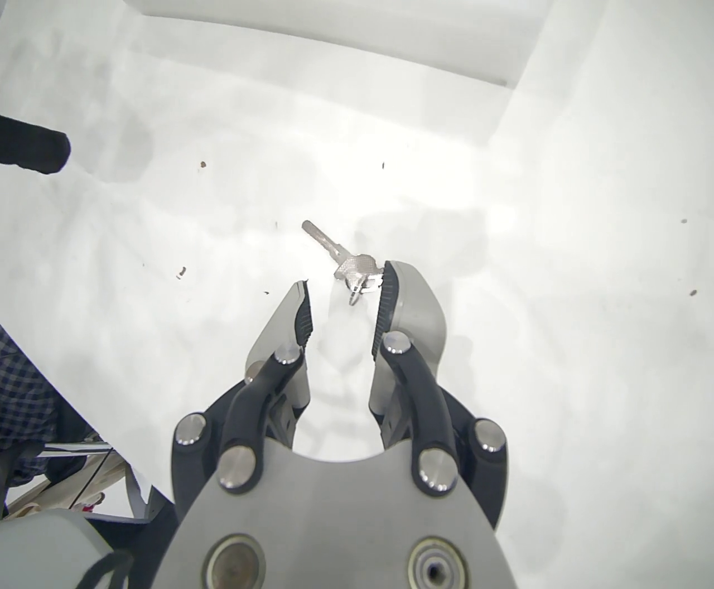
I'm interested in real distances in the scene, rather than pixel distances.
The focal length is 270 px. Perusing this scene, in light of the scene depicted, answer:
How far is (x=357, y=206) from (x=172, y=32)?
0.210 m

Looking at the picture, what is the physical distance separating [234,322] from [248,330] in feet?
0.043

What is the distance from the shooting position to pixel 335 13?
13.3cm

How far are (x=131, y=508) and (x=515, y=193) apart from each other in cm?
107.3

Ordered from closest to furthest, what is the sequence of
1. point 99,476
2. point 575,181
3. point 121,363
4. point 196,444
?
1. point 196,444
2. point 575,181
3. point 121,363
4. point 99,476

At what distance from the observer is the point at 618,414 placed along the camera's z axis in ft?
0.427

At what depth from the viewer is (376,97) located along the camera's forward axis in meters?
0.154

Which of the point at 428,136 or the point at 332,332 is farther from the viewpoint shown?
the point at 332,332

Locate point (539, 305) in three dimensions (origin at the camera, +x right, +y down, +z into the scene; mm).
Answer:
(104, 12, 139)

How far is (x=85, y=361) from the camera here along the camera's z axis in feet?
0.833

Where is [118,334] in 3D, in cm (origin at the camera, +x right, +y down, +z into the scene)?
(-20.9, 4.7, 23.5)

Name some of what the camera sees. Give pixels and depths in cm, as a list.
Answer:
- white table [559,222]: 13.3 cm
- small silver key [337,251]: 16.9 cm

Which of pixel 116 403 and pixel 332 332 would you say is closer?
pixel 332 332

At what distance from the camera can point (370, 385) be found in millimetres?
170

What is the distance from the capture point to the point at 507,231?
0.141 meters

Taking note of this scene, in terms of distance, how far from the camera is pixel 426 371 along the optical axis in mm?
80

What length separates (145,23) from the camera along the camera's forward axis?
199mm

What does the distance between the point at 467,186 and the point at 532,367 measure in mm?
107
